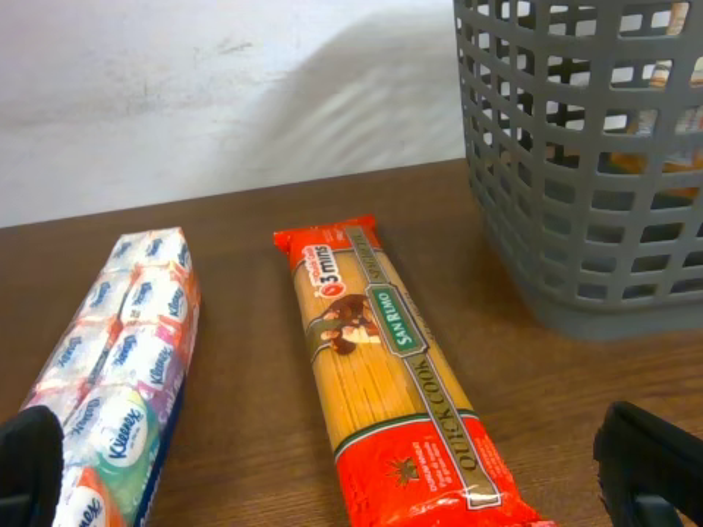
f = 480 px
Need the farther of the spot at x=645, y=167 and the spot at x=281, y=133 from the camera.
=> spot at x=281, y=133
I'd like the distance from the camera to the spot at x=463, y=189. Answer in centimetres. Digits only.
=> 55.7
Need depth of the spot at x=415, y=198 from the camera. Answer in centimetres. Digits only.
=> 55.2
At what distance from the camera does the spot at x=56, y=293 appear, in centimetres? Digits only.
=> 46.3
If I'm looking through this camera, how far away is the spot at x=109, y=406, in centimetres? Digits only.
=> 24.4
